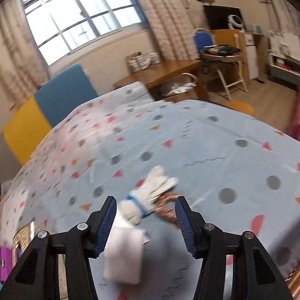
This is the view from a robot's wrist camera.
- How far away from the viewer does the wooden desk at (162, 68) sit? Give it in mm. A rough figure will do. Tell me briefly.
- It's about 909 millimeters away.
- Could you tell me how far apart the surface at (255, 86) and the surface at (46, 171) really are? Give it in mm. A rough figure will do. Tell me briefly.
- About 2248 millimeters, straight-line.
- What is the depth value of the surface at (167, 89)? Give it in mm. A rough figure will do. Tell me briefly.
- That's 875 millimeters.
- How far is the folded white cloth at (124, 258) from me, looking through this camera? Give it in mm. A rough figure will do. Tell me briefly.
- The camera is 172 millimeters from the folded white cloth at (124, 258).
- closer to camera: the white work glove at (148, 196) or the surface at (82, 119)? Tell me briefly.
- The white work glove at (148, 196).
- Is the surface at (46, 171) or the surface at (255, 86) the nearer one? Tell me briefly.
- The surface at (46, 171) sits closer.
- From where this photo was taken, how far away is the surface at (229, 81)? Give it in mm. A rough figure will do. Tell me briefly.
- Its depth is about 1428 millimeters.
